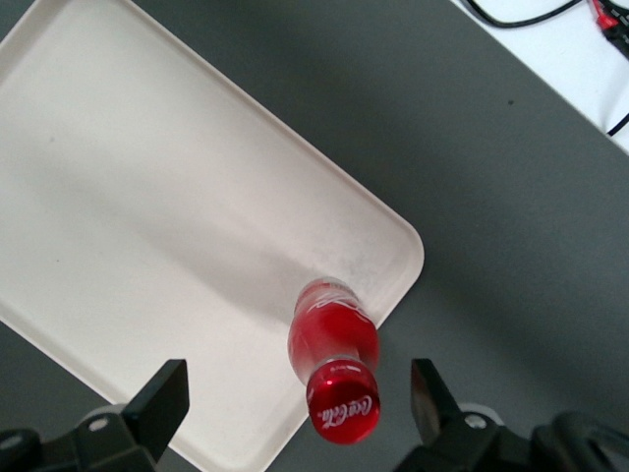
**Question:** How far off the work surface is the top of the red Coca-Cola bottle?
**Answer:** 181 mm

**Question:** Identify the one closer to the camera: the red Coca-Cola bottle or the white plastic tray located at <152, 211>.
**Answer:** The red Coca-Cola bottle

